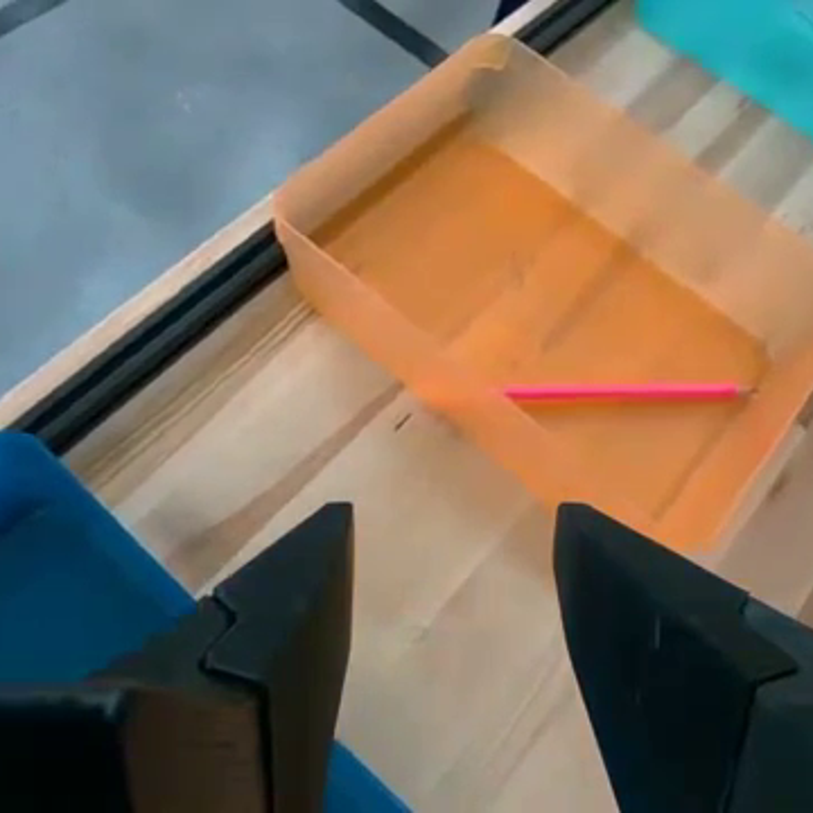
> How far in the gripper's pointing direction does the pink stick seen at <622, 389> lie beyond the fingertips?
approx. 28.4 centimetres
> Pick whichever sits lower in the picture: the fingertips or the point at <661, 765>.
the point at <661, 765>
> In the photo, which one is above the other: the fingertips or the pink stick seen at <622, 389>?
the pink stick seen at <622, 389>
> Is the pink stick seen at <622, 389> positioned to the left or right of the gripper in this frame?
right
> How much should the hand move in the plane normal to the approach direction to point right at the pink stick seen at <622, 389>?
right 11.0 centimetres, down 6.8 centimetres
